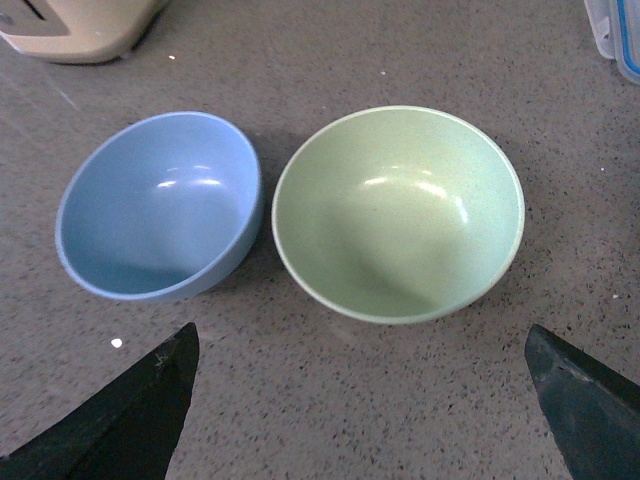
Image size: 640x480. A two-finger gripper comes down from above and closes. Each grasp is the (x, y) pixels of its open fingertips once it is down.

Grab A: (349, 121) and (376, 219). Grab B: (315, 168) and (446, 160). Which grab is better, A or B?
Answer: A

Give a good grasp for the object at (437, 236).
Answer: [[407, 242], [415, 369]]

